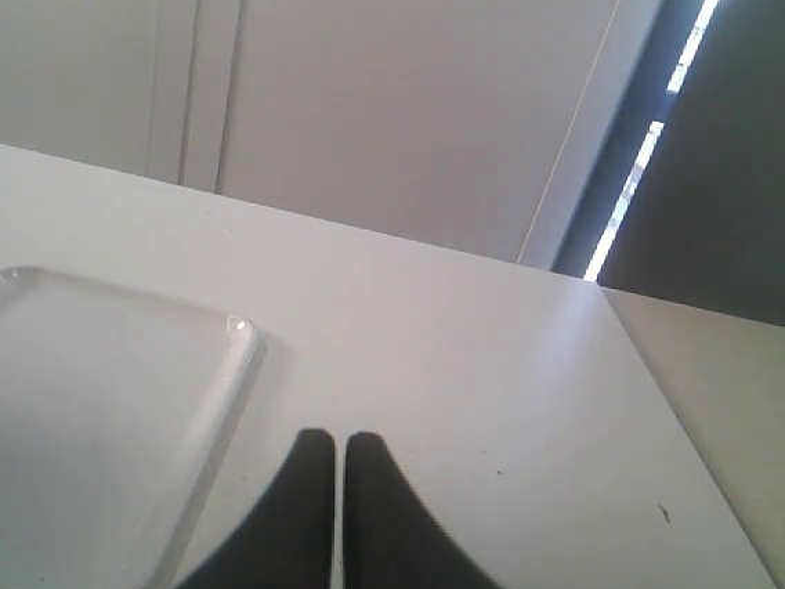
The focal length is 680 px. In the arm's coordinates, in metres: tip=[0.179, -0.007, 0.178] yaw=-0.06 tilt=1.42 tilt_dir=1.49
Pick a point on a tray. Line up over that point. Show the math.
Tray: pixel (68, 427)
Spot straight below the gripper: below the picture
Gap right in the picture ≈ -0.122 m
Gap up in the picture ≈ 0.216 m
Picture right, in the arm's axes = (cos(yaw), sin(yaw)) = (cos(-0.06), sin(-0.06)) = (0.998, -0.060)
Picture up, in the arm's axes = (-sin(yaw), cos(yaw)) = (0.060, 0.998)
Move = gap right × picture right + gap up × picture up = -0.122 × (0.998, -0.060) + 0.216 × (0.060, 0.998) = (-0.109, 0.223) m
New position = tip + move = (0.179, -0.007) + (-0.109, 0.223) = (0.070, 0.216) m
Distance to move = √((-0.109)² + 0.223²) = 0.248 m
Already lined up (within 0.02 m)? 0.248 ≥ 0.02, so no
